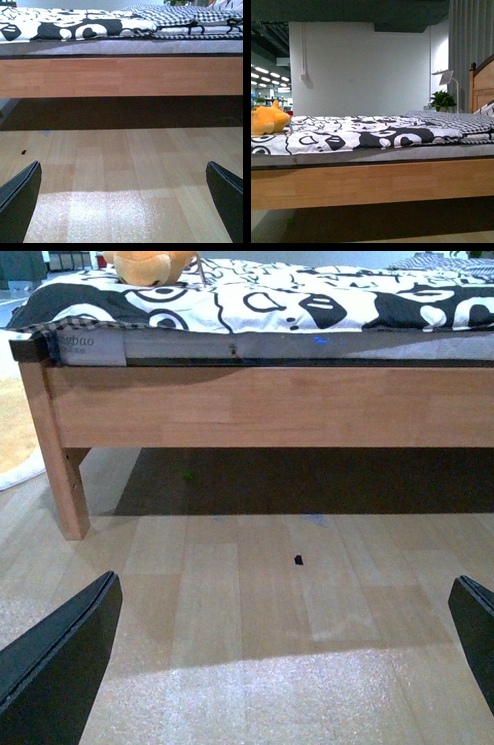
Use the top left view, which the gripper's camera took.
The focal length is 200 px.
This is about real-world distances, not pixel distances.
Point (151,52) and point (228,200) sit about 817 millimeters from each other.
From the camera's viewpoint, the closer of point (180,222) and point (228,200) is point (228,200).
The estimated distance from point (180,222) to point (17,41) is 859 millimeters.
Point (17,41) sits 736 millimeters from the camera.
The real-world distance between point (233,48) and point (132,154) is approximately 622 millimeters.
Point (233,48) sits 872 millimeters from the camera.
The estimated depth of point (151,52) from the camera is 837 millimeters.
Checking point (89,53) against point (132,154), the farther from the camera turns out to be point (132,154).
